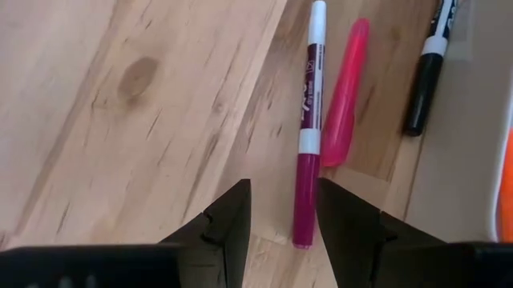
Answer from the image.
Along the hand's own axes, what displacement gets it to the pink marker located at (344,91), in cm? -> Move 3.3cm right, 3.4cm up and 4.4cm forward.
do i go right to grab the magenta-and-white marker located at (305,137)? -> yes
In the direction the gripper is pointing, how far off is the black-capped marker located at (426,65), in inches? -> Estimated 2.1in.
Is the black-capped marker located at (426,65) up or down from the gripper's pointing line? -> It's up.
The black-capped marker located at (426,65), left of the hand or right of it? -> Right!
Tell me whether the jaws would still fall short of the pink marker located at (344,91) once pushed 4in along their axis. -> no
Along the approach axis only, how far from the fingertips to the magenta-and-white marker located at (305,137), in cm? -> I'd say 3.0cm.
